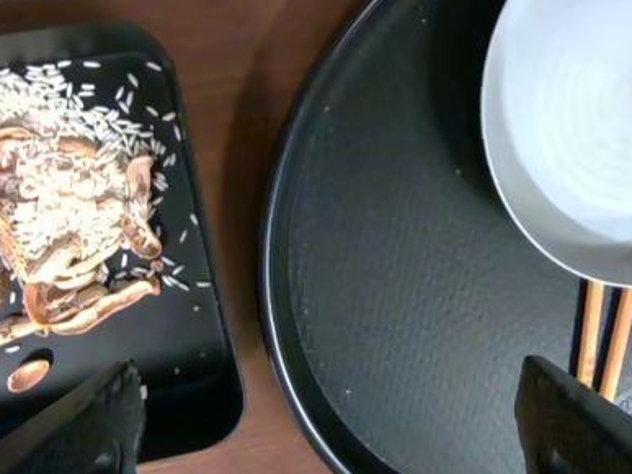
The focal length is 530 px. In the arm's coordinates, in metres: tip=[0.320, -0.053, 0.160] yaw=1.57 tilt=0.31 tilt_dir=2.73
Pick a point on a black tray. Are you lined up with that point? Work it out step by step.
Black tray: pixel (415, 295)
Going straight down, the gripper lands at: (289, 210)
Error right in the picture ~ 0.067 m
Error up in the picture ~ -0.049 m
Picture right, in the arm's axes = (cos(yaw), sin(yaw)) = (cos(1.57), sin(1.57)) = (0.001, 1.000)
Picture up, in the arm's axes = (-sin(yaw), cos(yaw)) = (-1.000, 0.001)
Move = error right * picture right + error up * picture up = 0.067 * (0.001, 1.000) + (-0.049) * (-1.000, 0.001) = (0.049, 0.067) m
Goal = tip + move = (0.320, -0.053) + (0.049, 0.067) = (0.369, 0.014) m
Length of the move = sqrt(0.049**2 + 0.067**2) = 0.083 m
Lined up (within 0.02 m)? 0.083 >= 0.02, so no
